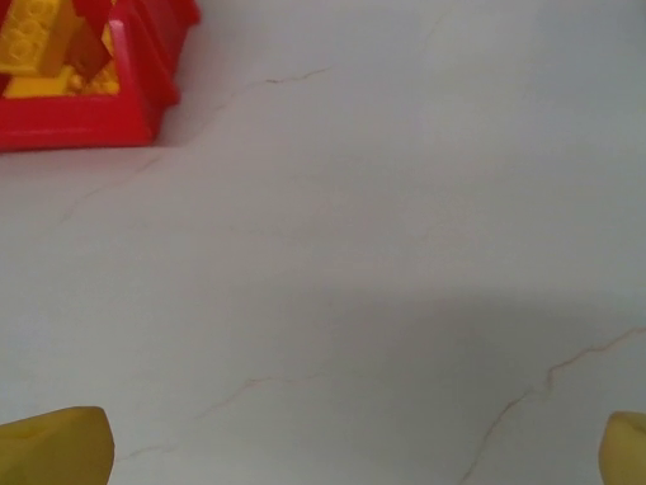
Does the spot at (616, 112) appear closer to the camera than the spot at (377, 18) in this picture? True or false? true
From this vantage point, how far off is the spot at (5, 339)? 271 millimeters
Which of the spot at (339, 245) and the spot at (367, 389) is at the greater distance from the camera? the spot at (339, 245)
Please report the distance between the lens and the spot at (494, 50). 343 millimeters
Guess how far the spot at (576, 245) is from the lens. 254 millimeters
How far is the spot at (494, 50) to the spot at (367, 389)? 251 millimeters
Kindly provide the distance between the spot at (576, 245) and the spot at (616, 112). 106 millimeters
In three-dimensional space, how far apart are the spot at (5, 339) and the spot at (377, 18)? 322 millimeters
